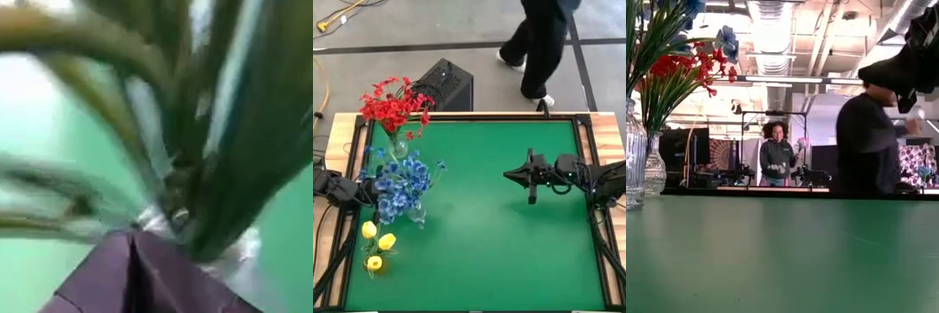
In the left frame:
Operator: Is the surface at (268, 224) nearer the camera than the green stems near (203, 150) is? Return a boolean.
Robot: False
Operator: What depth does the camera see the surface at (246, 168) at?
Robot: The surface at (246, 168) sits about 12.6 centimetres away.
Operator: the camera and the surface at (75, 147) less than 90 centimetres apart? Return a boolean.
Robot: True
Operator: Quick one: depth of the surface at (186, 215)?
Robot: About 13.1 centimetres from the camera.
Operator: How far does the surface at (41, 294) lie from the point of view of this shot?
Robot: It's about 26.0 centimetres away.
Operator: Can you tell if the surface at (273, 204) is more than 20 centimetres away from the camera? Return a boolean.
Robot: True
